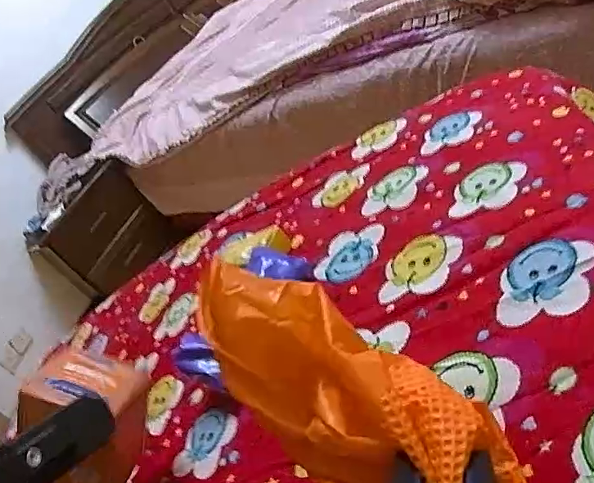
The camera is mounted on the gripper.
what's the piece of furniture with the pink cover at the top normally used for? sleeping on
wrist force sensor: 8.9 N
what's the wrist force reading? The wrist force sensor reads 8.9 N.
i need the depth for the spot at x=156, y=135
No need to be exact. 6ft
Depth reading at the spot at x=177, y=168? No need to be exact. 5ft
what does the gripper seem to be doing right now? It seems to be handling an orange item over a patterned sheet.
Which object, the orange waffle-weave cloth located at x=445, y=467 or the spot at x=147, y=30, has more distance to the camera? the spot at x=147, y=30
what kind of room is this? a bedroom
